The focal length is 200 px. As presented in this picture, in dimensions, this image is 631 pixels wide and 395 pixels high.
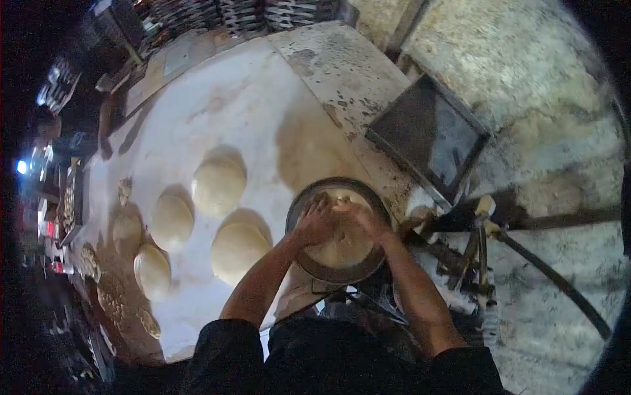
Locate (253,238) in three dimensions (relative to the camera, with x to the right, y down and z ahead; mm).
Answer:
(-205, 83, 528)

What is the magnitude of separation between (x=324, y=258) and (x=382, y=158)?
39.5 centimetres

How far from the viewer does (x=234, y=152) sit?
62.0 centimetres

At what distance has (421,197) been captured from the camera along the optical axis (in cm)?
68.4

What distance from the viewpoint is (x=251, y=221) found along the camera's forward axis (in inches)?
21.18

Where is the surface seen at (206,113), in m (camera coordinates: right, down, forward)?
(-0.485, -0.380, 0.634)

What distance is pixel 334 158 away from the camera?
0.661 meters

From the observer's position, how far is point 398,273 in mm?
426

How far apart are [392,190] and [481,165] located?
1.723 feet

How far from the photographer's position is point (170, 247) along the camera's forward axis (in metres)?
0.511

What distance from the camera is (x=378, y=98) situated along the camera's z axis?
2.370 ft

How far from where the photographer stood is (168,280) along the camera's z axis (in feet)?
1.674

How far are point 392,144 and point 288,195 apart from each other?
1.362ft

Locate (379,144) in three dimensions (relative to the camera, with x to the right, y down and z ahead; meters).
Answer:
(0.184, -0.232, 0.690)

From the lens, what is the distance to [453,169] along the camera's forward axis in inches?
26.91
